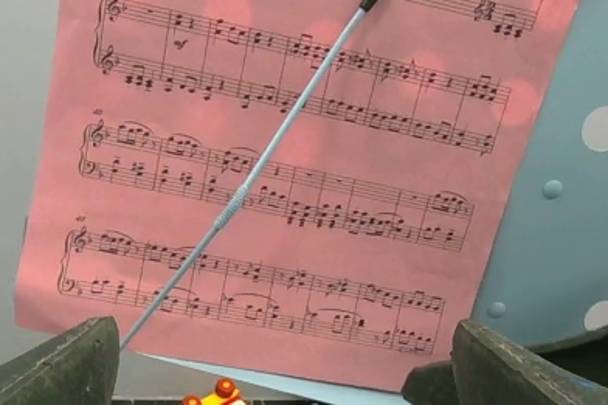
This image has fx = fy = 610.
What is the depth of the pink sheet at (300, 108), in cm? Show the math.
Actual size ≈ 20.7 cm
Edges: (53, 74), (526, 140)
Apparent size = sqrt((526 - 53)^2 + (140 - 74)^2) = 478 px
Distance from the camera = focal length * actual size / apparent size = 610 * 20.7 / 478 = 26.4 cm
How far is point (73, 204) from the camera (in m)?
0.27
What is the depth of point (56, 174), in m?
0.27
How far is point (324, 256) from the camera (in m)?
0.28
